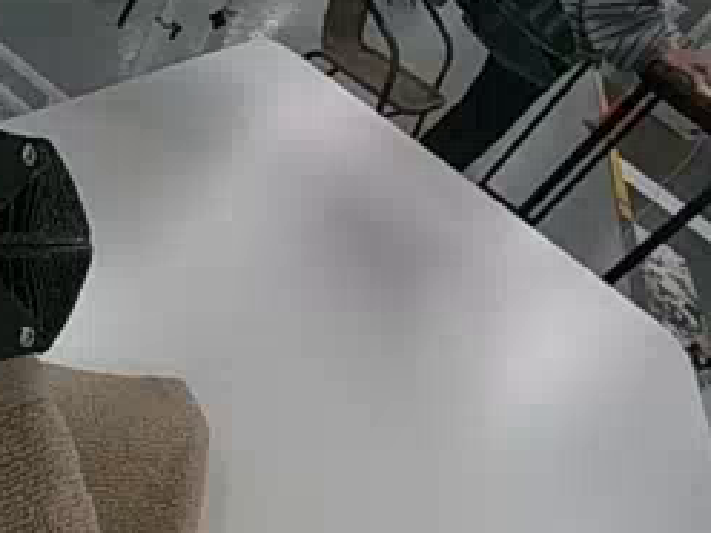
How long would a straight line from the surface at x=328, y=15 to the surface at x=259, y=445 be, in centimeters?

about 199.1 cm

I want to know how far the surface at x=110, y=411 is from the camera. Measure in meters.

about 0.251 m

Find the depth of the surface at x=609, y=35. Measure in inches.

about 62.4 in

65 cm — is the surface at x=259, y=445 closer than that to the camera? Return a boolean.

true

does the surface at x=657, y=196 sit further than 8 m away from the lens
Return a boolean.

false

